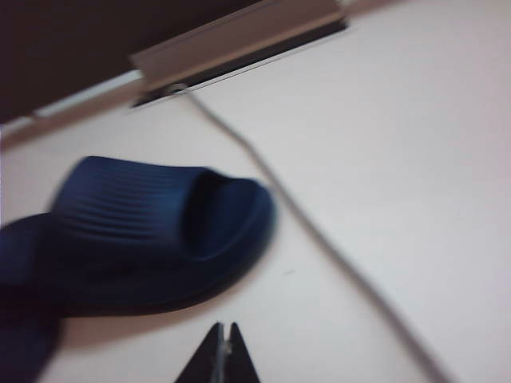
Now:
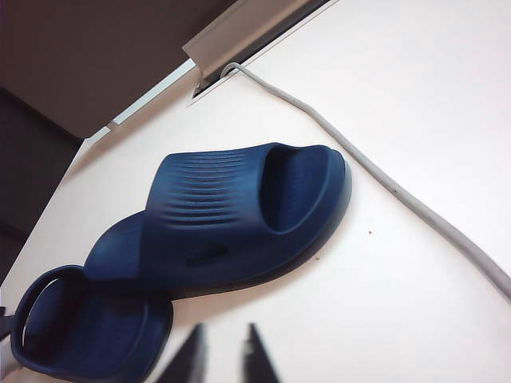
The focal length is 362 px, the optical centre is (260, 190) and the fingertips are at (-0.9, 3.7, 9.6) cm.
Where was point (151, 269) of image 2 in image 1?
[44, 277]
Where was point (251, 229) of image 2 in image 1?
[166, 250]
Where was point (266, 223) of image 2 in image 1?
[183, 246]
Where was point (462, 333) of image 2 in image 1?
out of view
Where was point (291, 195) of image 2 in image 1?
[215, 222]
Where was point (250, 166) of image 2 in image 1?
[177, 186]
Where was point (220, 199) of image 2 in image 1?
[137, 213]
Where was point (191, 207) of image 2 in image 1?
[102, 216]
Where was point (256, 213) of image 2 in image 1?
[174, 234]
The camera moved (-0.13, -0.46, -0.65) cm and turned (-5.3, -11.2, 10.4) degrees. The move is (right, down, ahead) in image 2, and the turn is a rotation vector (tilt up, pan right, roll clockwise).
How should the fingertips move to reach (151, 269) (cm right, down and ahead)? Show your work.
In image 1: (44, 277)
Lens distortion: small
With the camera's turn undone = (44, 277) rotated by (5.3, 11.2, -10.4) degrees = (148, 264)
Disparity in y = 264 - 269 = -5 px, too small to triangulate
Depth by eye ≈ 29.6 cm
Right of the camera = (x - centre x) * depth / focal length = (151 - 260) * 29.6 / 362 = -8.9 cm
Down from the camera = (y - centre y) * depth / focal length = (269 - 190) * 29.6 / 362 = 6.5 cm
Offset = (right, down, depth) - fingertips = (-8.9, 6.5, 29.6) - (-0.9, 3.7, 9.6) = (-8.0, 2.8, 20.0) cm
If I closed now, would that point be between the fingertips? no
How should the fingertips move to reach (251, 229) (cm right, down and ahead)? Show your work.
In image 1: (166, 250)
Lens distortion: small
With the camera's turn undone = (166, 250) rotated by (5.3, 11.2, -10.4) degrees = (248, 224)
Disparity in y = 224 - 229 = -5 px, too small to triangulate
Depth by eye ≈ 25.7 cm
Right of the camera = (x - centre x) * depth / focal length = (251 - 260) * 25.7 / 362 = -0.6 cm
Down from the camera = (y - centre y) * depth / focal length = (229 - 190) * 25.7 / 362 = 2.8 cm
Offset = (right, down, depth) - fingertips = (-0.6, 2.8, 25.7) - (-0.9, 3.7, 9.6) = (0.3, -0.9, 16.1) cm
If I closed now, would that point be between the fingertips? no
